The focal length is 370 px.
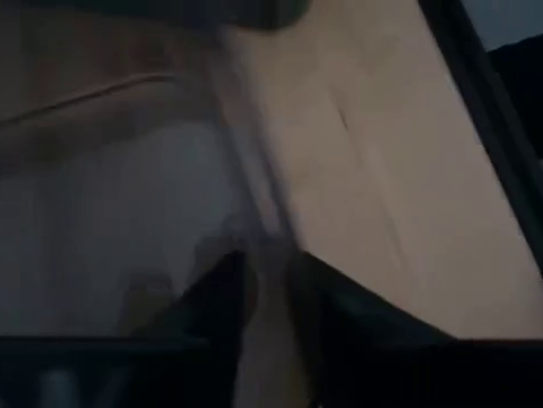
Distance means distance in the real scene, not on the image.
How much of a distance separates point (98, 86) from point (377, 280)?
153 mm

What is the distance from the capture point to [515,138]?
0.17 metres

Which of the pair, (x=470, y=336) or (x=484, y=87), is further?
(x=484, y=87)

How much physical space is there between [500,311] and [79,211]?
181mm

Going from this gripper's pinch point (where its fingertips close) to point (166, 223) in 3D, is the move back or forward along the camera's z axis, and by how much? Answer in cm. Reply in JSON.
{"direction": "forward", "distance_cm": 4.7}

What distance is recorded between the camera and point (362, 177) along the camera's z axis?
0.555ft

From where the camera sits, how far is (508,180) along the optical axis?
170 millimetres

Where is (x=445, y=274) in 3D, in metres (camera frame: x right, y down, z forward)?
(0.073, 0.030, 0.160)

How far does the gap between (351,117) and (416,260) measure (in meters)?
0.07

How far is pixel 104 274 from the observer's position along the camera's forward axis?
148 millimetres

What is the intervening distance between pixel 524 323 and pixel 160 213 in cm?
15.6

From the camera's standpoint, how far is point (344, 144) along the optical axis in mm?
171

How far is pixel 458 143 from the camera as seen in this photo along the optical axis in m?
0.17

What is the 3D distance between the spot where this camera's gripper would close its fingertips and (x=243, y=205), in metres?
0.06

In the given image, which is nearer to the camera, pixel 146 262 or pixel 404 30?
pixel 146 262

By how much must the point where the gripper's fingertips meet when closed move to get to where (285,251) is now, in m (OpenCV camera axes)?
(0.005, 0.000, 0.049)

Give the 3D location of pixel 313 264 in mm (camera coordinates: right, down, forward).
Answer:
(11, 16, 96)

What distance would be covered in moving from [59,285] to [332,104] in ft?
0.48

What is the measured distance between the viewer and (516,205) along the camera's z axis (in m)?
0.17

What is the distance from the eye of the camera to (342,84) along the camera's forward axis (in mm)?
180

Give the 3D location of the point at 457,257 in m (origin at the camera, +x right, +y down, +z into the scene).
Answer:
(0.078, 0.023, 0.160)

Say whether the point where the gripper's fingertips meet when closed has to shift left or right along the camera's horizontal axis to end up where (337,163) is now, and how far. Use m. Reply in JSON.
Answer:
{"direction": "right", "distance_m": 0.029}

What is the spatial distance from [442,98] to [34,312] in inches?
8.09

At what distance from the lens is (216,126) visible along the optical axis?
170 mm
